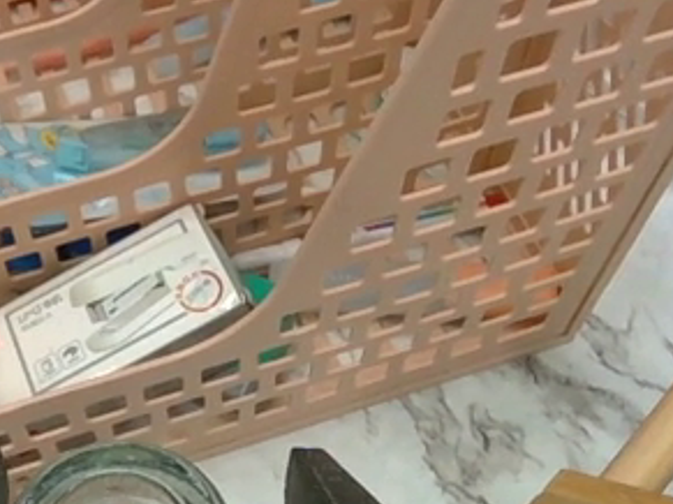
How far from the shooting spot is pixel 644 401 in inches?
16.91

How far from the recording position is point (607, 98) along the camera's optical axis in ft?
0.971

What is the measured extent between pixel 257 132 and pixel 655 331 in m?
0.195

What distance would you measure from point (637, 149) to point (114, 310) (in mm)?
185

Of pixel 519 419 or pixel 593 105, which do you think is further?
pixel 519 419

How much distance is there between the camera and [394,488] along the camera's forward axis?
0.397 meters

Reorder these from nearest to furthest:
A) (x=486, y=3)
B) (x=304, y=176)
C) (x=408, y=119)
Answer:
1. (x=486, y=3)
2. (x=408, y=119)
3. (x=304, y=176)

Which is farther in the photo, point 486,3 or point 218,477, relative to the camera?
point 218,477

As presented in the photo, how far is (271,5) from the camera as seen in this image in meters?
0.326

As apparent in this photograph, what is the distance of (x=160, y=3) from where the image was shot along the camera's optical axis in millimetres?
419

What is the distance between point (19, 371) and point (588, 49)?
0.728 ft

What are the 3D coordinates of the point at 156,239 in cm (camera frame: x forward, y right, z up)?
(38.1, -7.0, 0.5)

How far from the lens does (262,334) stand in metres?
0.329

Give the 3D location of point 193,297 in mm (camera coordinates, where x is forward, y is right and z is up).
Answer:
(363, -53, -17)

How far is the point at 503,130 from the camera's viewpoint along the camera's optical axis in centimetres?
28.7

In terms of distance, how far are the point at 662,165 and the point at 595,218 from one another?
27mm

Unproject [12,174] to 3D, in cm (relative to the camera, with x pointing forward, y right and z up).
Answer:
(39.7, -13.1, 3.2)

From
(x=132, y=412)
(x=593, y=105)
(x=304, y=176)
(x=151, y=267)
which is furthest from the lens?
(x=304, y=176)

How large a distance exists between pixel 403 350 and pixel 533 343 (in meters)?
0.069

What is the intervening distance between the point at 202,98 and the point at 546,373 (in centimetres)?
18.9

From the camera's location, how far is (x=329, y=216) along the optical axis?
287mm

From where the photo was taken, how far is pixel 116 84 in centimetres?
45.0

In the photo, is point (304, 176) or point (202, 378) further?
point (304, 176)
